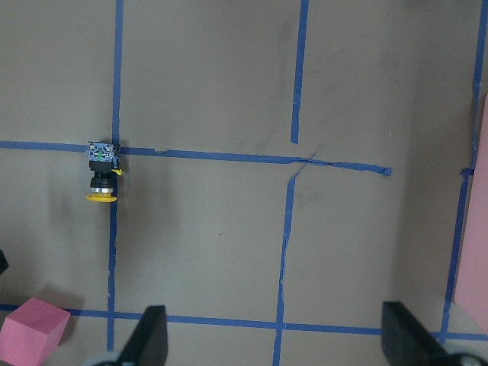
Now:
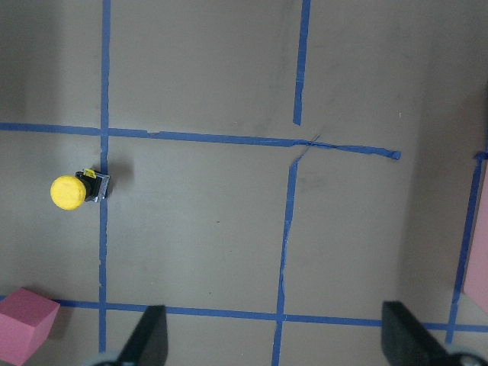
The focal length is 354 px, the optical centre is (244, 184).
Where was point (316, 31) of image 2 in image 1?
[312, 58]
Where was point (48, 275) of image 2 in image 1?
[59, 285]
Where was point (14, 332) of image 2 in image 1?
[27, 339]
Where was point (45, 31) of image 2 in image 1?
[61, 58]
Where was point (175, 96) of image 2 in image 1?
[181, 117]
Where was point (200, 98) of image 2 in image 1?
[205, 119]
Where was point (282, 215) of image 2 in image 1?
[281, 228]
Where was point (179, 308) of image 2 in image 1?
[184, 317]
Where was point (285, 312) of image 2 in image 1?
[284, 320]
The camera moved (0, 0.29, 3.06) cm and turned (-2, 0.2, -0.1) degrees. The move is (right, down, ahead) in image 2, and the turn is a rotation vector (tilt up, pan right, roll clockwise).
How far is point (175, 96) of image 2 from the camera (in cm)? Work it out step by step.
In image 1: (181, 117)
Lens distortion: small
Corrected for the turn = (181, 117) rotated by (2, -0.2, 0.1) degrees = (179, 104)
Disparity in y = 104 − 96 = 8 px, too small to triangulate
Estimated depth ≈ 44.2 cm
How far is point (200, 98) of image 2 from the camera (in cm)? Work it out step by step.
In image 1: (205, 119)
Lens distortion: small
Corrected for the turn = (205, 119) rotated by (2, -0.2, 0.1) degrees = (204, 106)
Disparity in y = 106 − 98 = 8 px, too small to triangulate
Estimated depth ≈ 44.2 cm
